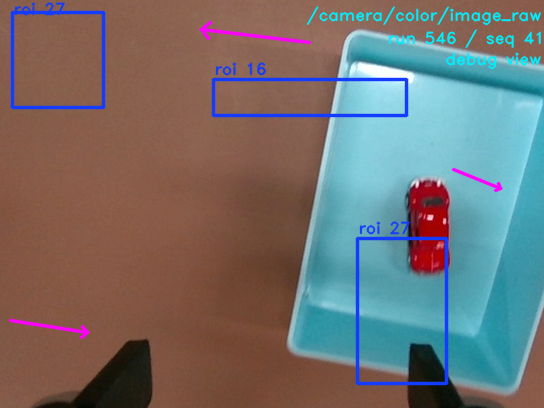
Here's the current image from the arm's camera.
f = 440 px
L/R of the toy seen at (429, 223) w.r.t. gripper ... right
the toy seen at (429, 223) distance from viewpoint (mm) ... 463
